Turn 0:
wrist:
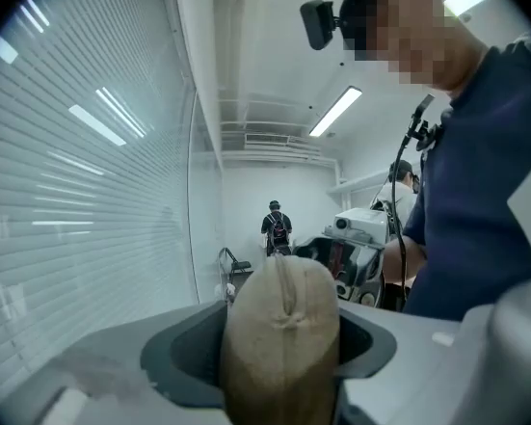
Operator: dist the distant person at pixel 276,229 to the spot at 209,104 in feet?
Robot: That's roughly 6.7 ft.
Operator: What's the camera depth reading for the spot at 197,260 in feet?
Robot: Somewhere near 3.4 ft.
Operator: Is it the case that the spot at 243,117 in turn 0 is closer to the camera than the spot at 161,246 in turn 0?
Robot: Nope.
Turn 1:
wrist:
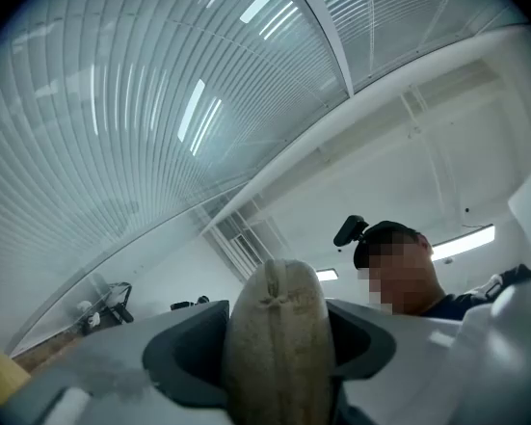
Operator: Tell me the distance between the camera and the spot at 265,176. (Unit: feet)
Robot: 5.7 ft, roughly.
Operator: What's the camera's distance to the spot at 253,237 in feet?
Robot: Approximately 11.4 ft.
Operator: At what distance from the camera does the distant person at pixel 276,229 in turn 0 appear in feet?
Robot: 8.1 ft from the camera.
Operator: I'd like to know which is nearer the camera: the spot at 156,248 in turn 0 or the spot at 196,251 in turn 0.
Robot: The nearer one is the spot at 156,248 in turn 0.
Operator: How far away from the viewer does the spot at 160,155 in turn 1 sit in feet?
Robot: It's 1.3 ft away.
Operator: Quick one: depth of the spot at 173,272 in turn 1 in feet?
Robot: Roughly 8.1 ft from the viewpoint.
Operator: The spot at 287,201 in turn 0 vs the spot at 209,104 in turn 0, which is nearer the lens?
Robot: The spot at 209,104 in turn 0, by the look of it.
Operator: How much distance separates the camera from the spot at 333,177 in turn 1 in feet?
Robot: Estimated at 6.7 ft.
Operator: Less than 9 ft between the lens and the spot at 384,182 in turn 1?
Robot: Yep.
